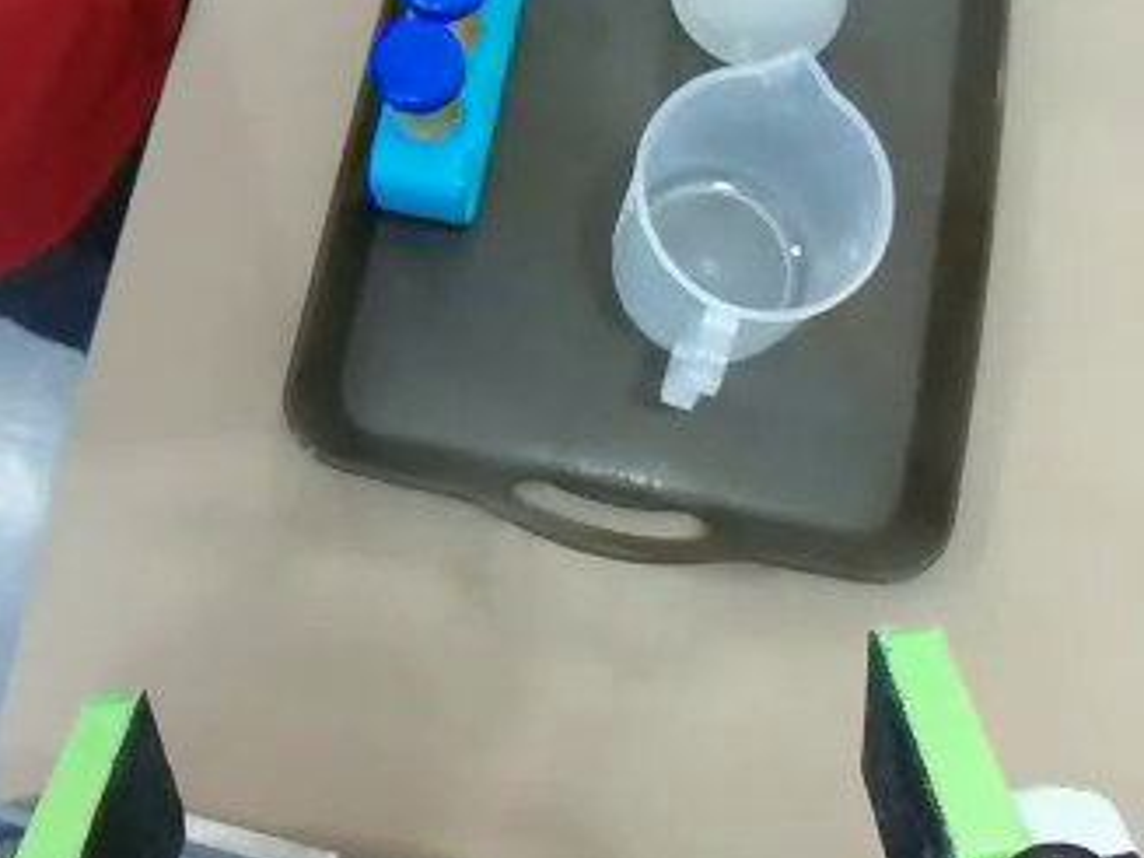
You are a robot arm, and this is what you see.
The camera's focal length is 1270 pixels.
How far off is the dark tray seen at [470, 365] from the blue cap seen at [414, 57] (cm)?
14.3

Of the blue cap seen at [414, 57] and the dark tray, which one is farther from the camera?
dark tray

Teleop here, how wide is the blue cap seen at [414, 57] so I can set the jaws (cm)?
3.4

